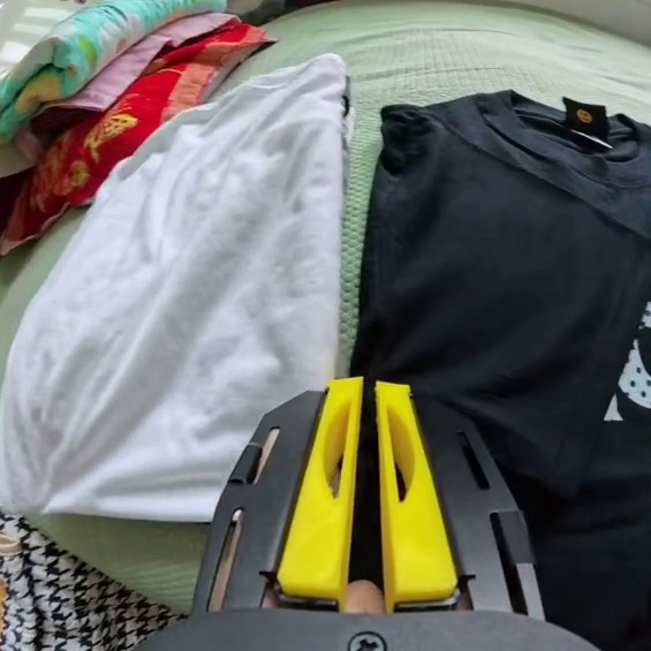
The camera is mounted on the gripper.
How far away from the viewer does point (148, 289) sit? 229 millimetres.
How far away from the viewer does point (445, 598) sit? 48 millimetres.
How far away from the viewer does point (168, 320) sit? 219 millimetres.
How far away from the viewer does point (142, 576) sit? 215 millimetres.
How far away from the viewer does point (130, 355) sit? 212 millimetres.
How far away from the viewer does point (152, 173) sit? 303 millimetres.
